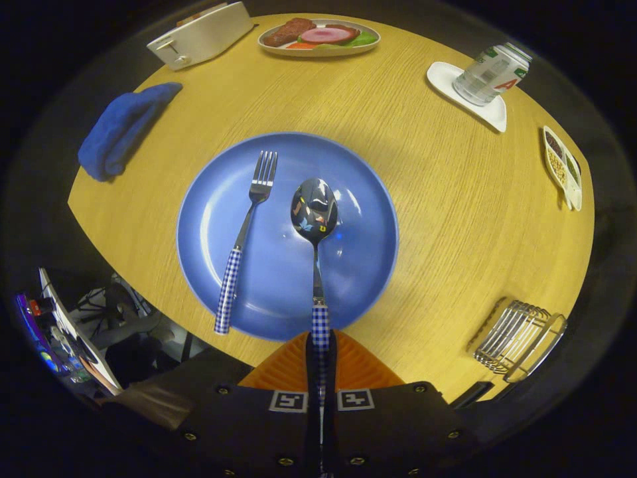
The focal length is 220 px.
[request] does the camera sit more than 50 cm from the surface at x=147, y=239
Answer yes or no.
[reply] no
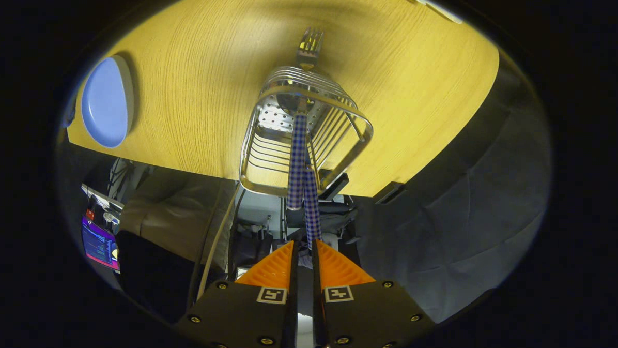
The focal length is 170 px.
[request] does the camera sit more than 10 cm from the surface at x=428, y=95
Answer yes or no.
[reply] yes
